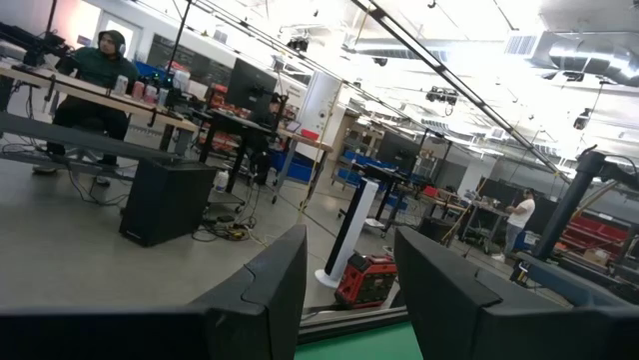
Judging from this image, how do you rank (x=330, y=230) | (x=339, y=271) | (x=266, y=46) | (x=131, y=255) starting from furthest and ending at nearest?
1. (x=266, y=46)
2. (x=330, y=230)
3. (x=339, y=271)
4. (x=131, y=255)

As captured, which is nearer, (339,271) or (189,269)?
(189,269)

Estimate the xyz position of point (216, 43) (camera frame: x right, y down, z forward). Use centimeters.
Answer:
(-144.0, -188.4, 435.9)

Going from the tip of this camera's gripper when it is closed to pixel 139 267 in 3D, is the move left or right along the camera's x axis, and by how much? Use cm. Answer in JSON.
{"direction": "left", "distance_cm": 98.5}

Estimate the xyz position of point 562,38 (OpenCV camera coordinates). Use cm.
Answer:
(209.9, -125.8, 279.2)

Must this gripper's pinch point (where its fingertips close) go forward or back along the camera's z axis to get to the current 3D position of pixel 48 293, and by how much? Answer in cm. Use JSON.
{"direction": "forward", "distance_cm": 122.2}

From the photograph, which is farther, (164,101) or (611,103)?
(611,103)

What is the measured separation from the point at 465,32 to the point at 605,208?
8.844 feet

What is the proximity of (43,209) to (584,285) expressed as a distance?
2606mm

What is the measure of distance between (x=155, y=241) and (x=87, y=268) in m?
0.436

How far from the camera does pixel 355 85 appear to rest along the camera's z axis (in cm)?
479.5

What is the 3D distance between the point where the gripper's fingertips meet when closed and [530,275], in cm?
108.7

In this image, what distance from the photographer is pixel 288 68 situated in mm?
4754

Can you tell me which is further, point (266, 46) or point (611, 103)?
point (266, 46)

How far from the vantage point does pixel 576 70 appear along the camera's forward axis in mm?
2874

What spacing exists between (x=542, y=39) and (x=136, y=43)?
4360mm

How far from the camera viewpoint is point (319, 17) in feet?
13.645

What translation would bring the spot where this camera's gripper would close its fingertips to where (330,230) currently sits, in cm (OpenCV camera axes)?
(7.9, 47.5, 324.6)

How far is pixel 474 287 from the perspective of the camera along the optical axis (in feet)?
0.214

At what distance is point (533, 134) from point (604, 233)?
1478 millimetres

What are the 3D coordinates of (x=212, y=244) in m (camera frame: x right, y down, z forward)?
(-0.758, 0.425, 2.221)

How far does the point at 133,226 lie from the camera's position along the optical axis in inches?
77.55

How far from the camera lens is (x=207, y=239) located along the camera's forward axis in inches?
89.72

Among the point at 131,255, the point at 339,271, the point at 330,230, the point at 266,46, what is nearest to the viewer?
the point at 131,255

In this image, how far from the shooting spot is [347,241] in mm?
2244

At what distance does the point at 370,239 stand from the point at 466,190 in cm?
213.8

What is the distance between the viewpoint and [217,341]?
0.036 metres
